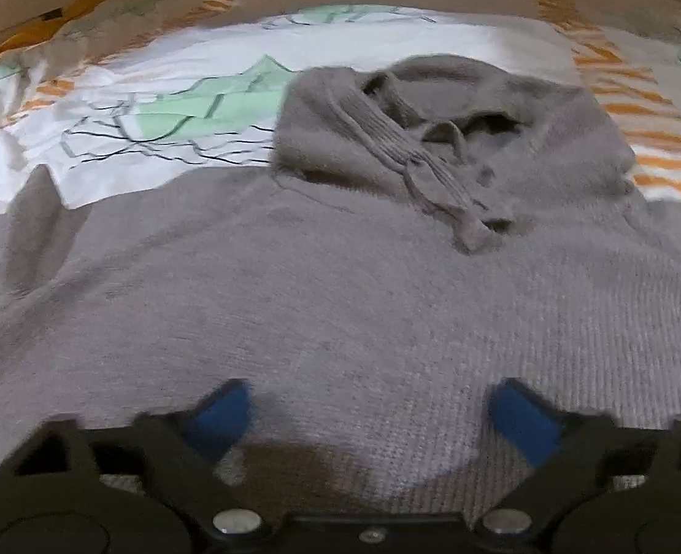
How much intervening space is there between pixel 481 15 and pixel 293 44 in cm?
34.3

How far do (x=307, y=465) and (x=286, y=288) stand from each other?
78 millimetres

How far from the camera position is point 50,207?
0.241 meters

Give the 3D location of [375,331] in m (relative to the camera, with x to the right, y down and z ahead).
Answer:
(0.012, 0.019, 0.159)

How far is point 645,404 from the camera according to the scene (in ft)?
0.387

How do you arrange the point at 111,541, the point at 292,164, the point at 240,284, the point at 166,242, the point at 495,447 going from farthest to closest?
the point at 292,164 > the point at 166,242 > the point at 240,284 > the point at 495,447 > the point at 111,541

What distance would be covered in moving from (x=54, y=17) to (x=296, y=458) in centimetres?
138.7

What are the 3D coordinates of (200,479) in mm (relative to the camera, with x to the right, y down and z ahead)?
(-23, 32, 67)

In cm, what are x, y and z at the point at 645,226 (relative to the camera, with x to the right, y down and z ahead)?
(15.1, -2.6, 19.1)

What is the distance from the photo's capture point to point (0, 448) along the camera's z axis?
0.123 m

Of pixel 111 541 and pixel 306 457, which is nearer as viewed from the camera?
pixel 111 541

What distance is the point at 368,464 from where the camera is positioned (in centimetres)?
11.8

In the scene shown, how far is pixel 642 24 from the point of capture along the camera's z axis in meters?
0.671

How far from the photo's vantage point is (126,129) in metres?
0.404

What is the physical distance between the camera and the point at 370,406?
0.133 metres

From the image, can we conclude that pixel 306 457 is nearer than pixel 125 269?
Yes

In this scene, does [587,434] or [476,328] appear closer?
[587,434]

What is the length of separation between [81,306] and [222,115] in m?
0.270

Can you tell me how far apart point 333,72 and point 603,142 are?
17.9 centimetres

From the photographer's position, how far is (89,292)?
0.188 metres

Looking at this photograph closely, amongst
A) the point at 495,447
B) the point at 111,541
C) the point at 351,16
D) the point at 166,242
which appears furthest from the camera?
the point at 351,16

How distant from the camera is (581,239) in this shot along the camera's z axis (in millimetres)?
188

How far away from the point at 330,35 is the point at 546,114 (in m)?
0.424
